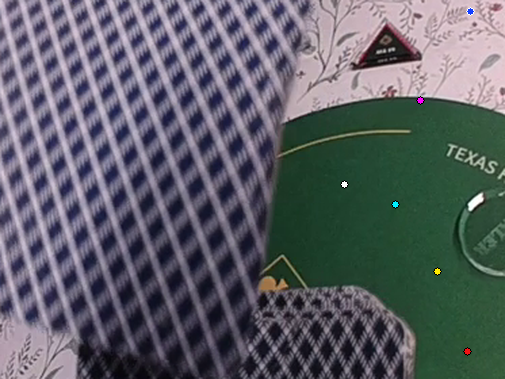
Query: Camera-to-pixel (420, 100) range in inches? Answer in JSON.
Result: {"result_in": 14.4}
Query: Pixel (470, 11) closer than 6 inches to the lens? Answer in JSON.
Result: {"result": false}
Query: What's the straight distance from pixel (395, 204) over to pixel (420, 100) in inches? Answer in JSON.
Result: {"result_in": 3.9}
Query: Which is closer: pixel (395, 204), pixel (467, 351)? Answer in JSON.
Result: {"result": "pixel (467, 351)"}
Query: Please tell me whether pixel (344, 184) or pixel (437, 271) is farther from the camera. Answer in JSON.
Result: {"result": "pixel (344, 184)"}
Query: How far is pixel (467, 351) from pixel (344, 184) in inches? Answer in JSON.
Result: {"result_in": 6.4}
